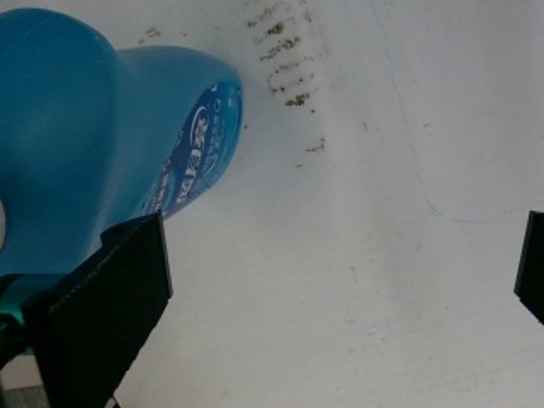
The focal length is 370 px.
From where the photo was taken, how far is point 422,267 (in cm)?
25.8

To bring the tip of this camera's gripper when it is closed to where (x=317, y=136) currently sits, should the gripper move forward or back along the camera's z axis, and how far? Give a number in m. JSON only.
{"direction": "forward", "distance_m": 0.135}

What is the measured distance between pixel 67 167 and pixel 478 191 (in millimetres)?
235

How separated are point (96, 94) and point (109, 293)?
2.46 inches

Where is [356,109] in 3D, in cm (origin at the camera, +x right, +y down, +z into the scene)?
(5.5, -6.1, 23.7)

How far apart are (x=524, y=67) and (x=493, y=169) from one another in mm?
64

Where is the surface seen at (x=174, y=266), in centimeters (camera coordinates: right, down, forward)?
(-7.4, 4.8, 29.1)

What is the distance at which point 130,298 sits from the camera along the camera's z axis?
8.2cm

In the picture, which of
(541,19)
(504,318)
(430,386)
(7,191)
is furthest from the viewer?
(430,386)

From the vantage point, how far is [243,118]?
25.1 cm

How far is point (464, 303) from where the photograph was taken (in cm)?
25.9

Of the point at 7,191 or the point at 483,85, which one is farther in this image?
the point at 483,85

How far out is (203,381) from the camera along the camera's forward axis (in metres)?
0.316

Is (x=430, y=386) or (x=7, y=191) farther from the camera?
(x=430, y=386)

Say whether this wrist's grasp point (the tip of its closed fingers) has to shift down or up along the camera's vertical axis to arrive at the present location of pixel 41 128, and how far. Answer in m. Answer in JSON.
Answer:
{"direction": "up", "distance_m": 0.026}

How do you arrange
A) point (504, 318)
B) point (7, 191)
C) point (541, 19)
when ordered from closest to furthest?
1. point (7, 191)
2. point (541, 19)
3. point (504, 318)

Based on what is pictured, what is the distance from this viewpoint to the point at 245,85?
0.244 m

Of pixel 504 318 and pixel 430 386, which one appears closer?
pixel 504 318

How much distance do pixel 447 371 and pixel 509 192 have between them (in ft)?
0.478

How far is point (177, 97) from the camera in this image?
6.31 inches

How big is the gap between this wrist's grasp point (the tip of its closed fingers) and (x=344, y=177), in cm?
14.5

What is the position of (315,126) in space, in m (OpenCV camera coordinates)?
(0.029, -0.051, 0.244)

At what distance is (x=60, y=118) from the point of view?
0.342ft

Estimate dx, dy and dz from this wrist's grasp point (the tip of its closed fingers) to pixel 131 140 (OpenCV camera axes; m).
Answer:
(-0.064, -0.027, 0.014)

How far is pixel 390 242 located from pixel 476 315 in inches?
3.42

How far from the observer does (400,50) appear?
223mm
